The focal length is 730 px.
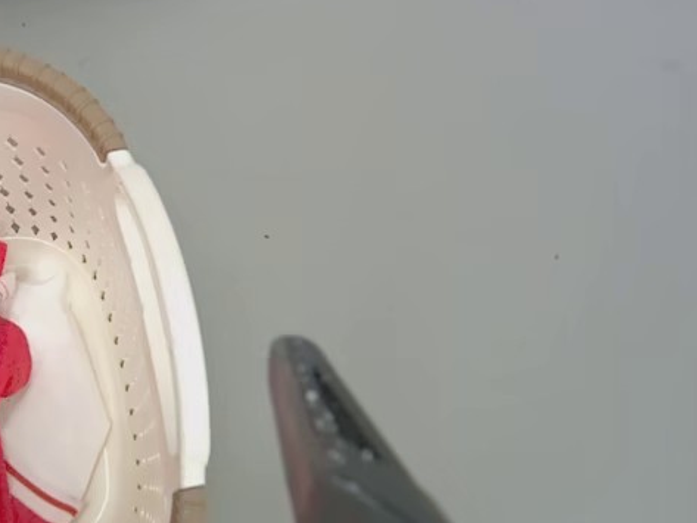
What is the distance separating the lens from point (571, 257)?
46.1 centimetres

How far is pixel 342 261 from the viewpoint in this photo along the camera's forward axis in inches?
16.99

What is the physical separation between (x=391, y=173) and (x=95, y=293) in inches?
7.33

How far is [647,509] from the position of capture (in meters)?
0.420

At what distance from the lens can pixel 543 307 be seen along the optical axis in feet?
1.471

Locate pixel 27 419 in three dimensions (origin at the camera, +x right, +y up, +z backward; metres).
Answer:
(-0.162, -0.081, -0.348)

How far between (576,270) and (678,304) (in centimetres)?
5.5

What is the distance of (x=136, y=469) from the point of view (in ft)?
1.104

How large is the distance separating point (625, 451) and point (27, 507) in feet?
1.015

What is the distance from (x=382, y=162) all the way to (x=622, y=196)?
134 millimetres

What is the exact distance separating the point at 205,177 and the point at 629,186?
0.240m

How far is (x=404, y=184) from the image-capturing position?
45.4cm

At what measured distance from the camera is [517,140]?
18.80 inches

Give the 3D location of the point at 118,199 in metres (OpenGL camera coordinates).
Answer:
(-0.082, 0.024, -0.260)

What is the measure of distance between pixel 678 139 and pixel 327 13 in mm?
214

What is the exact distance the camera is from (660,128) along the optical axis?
498 mm

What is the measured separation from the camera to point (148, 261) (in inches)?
9.50

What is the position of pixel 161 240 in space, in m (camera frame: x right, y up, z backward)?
(-0.061, 0.008, -0.239)
